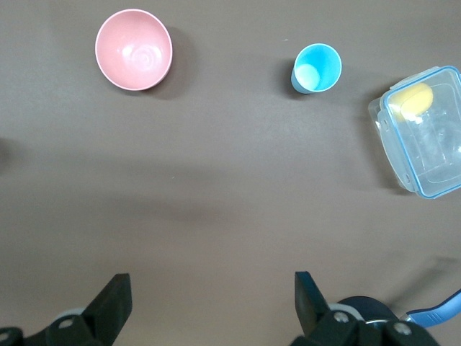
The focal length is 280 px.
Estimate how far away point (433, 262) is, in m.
0.573
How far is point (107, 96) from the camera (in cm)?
54.4
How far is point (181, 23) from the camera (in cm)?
52.3
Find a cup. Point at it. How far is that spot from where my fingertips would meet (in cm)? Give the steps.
Where the fingertips would meet: pixel (213, 275), depth ≈ 16.4 cm
Cup: pixel (318, 68), depth ≈ 51.9 cm
Forward = object depth − fingertip depth = 51.9 − 16.4 = 35.5 cm
Right of the fingertips ≈ 17.1 cm
Down from the fingertips ≈ -25.8 cm
Distance = √(forward² + right² + down²) = √(35.5² + 17.1² + (-25.8)²) = 47.1 cm
